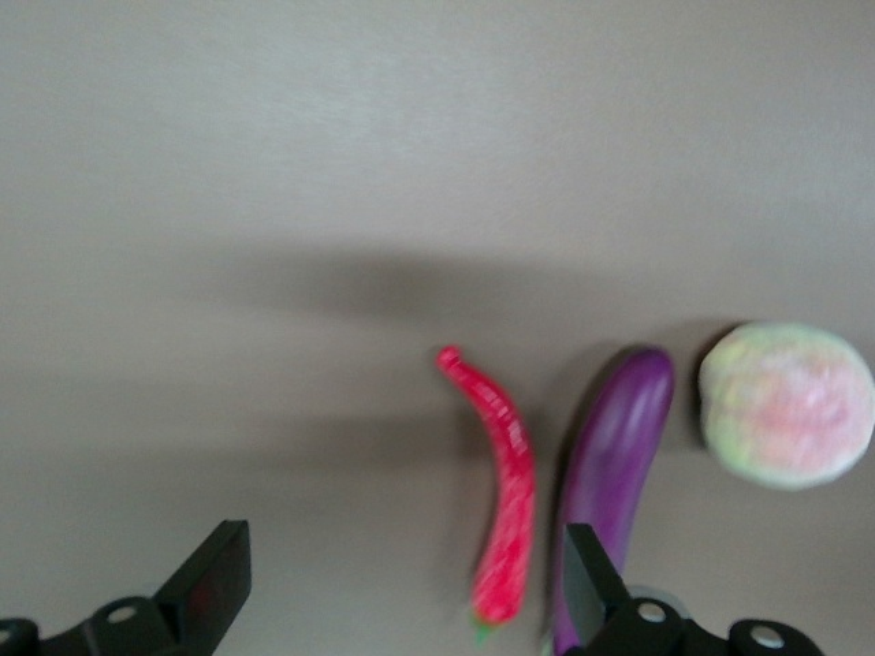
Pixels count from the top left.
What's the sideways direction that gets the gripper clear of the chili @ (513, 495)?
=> left
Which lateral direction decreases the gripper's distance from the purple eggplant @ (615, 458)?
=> right
